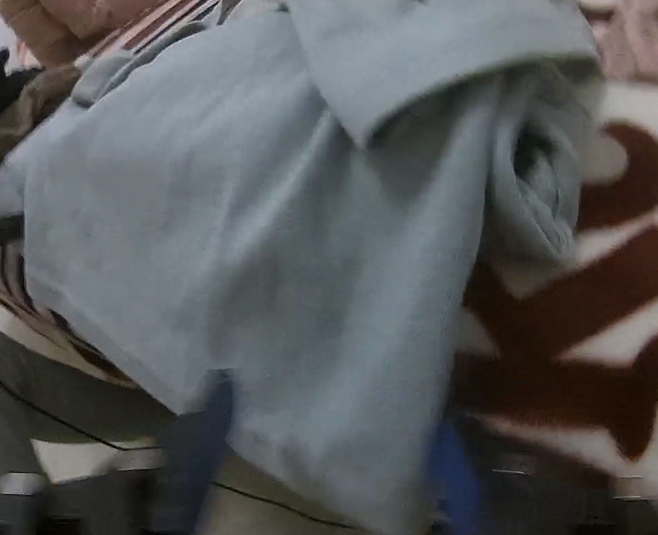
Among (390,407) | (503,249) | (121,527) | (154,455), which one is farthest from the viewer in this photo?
(503,249)

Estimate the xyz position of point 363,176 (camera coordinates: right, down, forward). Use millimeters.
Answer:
(10, -27, 121)

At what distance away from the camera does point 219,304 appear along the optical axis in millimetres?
129

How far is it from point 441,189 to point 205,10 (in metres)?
0.53

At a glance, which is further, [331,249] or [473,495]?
[331,249]

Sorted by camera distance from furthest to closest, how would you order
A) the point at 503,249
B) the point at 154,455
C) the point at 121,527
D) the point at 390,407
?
the point at 503,249
the point at 390,407
the point at 154,455
the point at 121,527

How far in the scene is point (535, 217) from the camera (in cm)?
10.3

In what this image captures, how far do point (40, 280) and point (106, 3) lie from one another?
2.470ft

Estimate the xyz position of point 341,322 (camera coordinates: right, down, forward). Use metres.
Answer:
(0.003, 0.015, 0.114)

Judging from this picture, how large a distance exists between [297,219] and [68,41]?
0.90 metres

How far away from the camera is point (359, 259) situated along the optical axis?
0.382ft

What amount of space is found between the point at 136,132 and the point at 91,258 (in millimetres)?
66

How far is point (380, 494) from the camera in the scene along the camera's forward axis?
0.09m

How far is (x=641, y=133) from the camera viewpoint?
0.11 meters

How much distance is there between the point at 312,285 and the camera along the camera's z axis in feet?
0.40

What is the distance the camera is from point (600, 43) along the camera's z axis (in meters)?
0.14

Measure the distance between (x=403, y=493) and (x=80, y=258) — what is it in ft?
0.61

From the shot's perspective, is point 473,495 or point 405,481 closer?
point 473,495

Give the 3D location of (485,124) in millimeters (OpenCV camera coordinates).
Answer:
(42, -39, 104)

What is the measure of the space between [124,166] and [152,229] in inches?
1.60

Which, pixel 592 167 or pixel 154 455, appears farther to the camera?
pixel 592 167

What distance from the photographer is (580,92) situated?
133 mm

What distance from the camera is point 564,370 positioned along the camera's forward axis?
95mm
